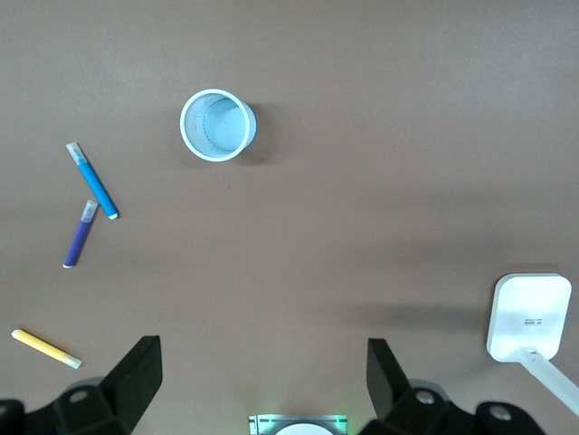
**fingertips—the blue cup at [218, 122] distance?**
0.43 meters

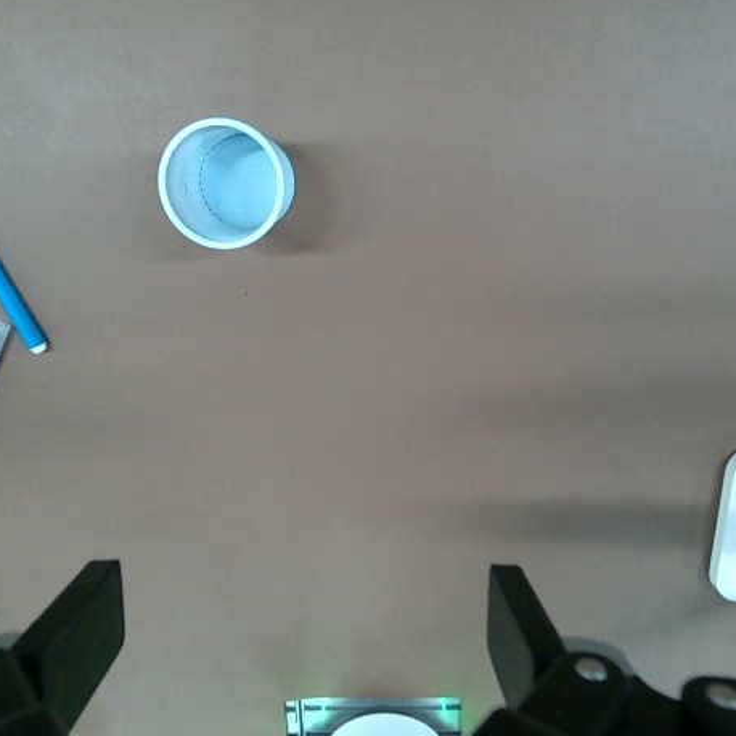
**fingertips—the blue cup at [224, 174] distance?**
0.42 meters

